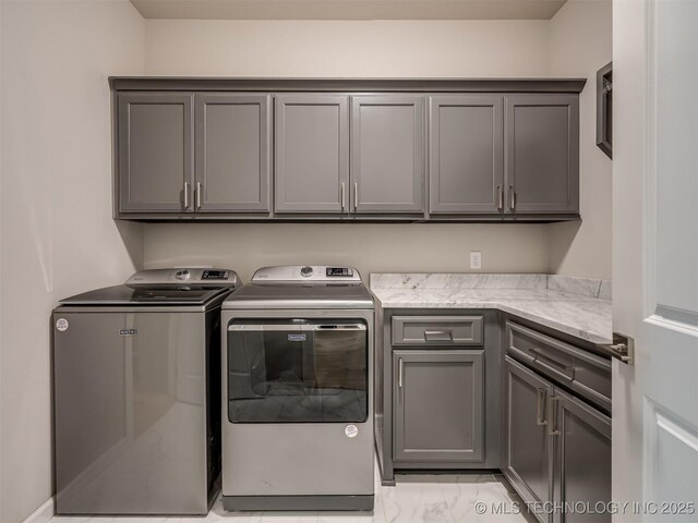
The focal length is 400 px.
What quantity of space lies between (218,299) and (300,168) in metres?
0.87

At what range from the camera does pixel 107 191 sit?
2225 mm

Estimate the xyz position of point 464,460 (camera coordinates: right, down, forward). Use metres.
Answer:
(0.59, 1.01, 2.02)

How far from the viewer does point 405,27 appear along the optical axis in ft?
8.67

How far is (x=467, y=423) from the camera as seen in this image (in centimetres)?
202

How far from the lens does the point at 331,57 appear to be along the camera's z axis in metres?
2.63

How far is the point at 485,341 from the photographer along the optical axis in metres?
2.02

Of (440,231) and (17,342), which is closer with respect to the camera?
(17,342)

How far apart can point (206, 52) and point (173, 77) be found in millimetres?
531

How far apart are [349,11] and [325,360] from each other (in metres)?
2.16

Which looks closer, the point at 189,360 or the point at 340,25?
the point at 189,360

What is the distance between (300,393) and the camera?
1.83 m

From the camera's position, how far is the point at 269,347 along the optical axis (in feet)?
6.01

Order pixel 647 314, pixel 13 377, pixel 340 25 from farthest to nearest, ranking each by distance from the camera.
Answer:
pixel 340 25
pixel 13 377
pixel 647 314

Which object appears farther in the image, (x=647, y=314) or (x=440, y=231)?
(x=440, y=231)

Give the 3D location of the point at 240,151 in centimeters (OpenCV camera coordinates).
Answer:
(-63, -63, 229)

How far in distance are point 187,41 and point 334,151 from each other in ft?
4.36

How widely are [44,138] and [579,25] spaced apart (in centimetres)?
284

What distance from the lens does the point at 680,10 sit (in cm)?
74

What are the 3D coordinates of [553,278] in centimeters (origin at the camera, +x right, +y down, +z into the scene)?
(131, 11, 254)

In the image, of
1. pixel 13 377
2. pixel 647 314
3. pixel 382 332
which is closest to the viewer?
pixel 647 314

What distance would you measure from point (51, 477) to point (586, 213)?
9.88 feet

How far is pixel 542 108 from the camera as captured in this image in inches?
90.5
